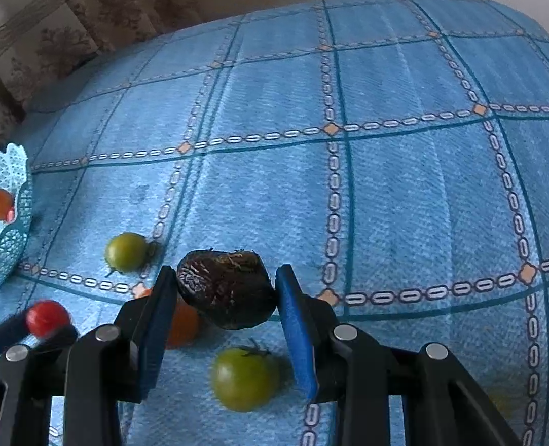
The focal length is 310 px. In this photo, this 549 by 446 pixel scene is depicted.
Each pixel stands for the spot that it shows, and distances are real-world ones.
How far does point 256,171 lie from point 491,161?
0.18 m

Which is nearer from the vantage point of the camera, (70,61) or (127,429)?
(127,429)

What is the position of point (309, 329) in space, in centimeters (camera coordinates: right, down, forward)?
(1.0, 3.0, 8.5)

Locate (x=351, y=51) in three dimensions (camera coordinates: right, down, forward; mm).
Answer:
(85, -170, 279)

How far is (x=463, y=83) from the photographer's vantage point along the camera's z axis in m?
0.22

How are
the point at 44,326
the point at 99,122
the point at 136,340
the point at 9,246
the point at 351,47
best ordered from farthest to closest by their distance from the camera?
the point at 99,122 > the point at 351,47 > the point at 9,246 > the point at 44,326 > the point at 136,340

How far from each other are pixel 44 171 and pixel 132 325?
1.090 feet

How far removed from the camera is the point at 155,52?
392 mm

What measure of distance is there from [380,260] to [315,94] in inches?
6.21

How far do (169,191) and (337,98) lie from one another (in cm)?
16.1

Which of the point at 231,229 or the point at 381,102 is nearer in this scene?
the point at 231,229

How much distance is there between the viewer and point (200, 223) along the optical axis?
0.22m

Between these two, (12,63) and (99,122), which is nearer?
(99,122)

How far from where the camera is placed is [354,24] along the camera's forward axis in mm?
311

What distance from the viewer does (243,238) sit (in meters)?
0.20

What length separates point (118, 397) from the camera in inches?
2.60

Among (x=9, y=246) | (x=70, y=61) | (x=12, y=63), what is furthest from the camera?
(x=70, y=61)

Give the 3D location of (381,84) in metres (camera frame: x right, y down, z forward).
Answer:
(0.097, -0.116, 0.243)

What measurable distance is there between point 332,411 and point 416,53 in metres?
0.30

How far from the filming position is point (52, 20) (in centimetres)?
40.6

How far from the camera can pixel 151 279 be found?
203 millimetres

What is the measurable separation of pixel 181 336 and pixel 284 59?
0.919 feet

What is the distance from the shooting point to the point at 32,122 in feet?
1.19
